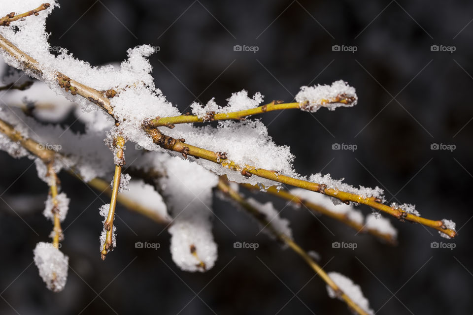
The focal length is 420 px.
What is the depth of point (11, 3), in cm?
17.4
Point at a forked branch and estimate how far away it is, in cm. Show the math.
Pixel: (242, 112)
Edges: (146, 124), (353, 99)
Span in pixels = sqrt((353 - 146)**2 + (124 - 99)**2) = 209 px
True span ~ 6.8 cm
Distance = focal length * true span / span in pixels = 420 * 6.8 / 209 = 13.7 cm
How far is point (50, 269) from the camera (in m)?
0.208
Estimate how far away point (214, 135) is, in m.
0.174
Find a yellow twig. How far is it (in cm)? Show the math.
Pixel: (292, 182)
Edges: (147, 130), (455, 231)
Span in pixels = sqrt((455 - 147)**2 + (231 - 130)**2) = 324 px
True span ~ 11.3 cm
Distance = focal length * true span / span in pixels = 420 * 11.3 / 324 = 14.6 cm
